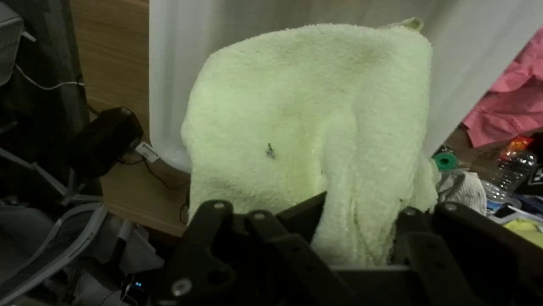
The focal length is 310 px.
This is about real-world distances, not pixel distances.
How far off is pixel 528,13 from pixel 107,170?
791 millimeters
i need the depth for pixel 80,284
2691 millimeters
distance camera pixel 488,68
228 millimeters
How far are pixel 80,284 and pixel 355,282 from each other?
3282 millimeters
